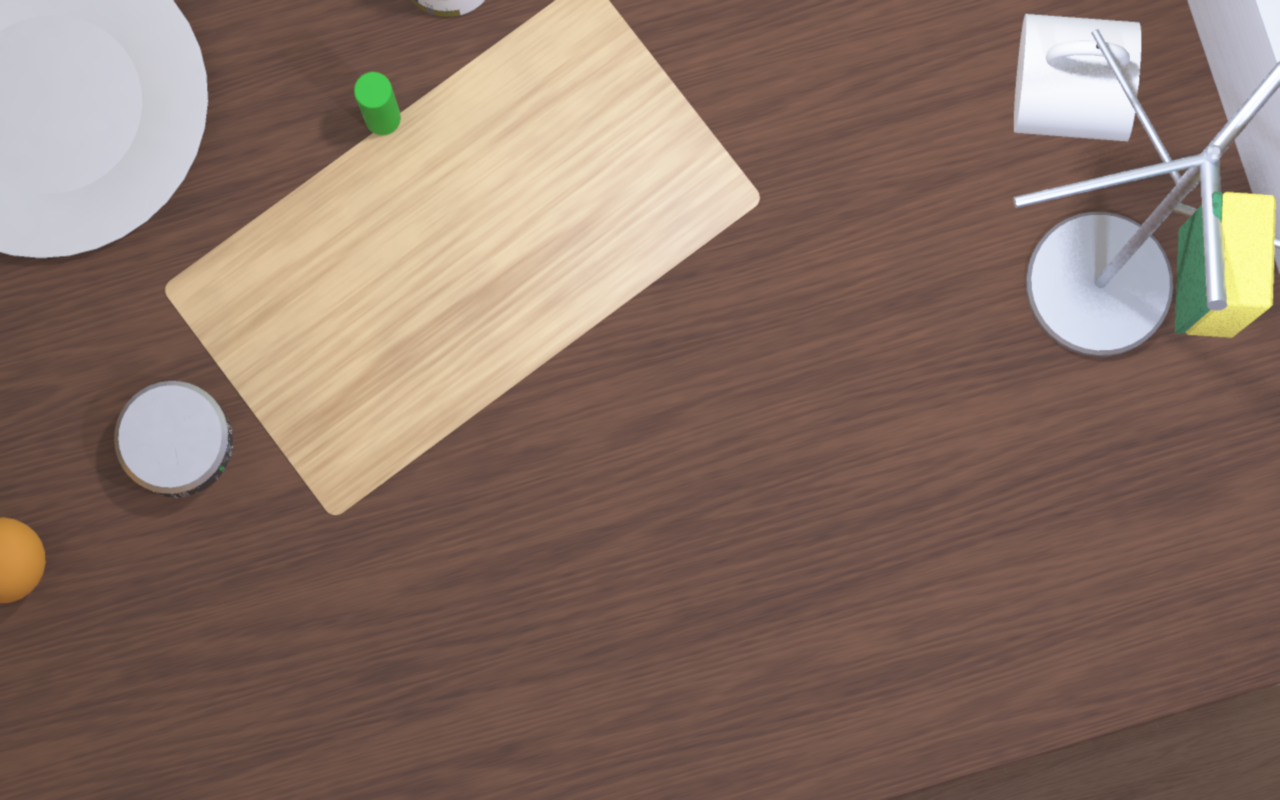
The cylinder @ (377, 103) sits 2.0m from the camera.
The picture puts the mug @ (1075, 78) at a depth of 1.8m.
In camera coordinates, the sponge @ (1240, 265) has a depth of 1.6m.
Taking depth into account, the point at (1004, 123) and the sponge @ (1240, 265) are 0.5m apart.
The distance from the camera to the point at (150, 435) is 2.0m.
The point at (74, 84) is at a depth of 2.1m.
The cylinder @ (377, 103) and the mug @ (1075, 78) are 0.5m apart.
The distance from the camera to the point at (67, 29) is 2.1m.
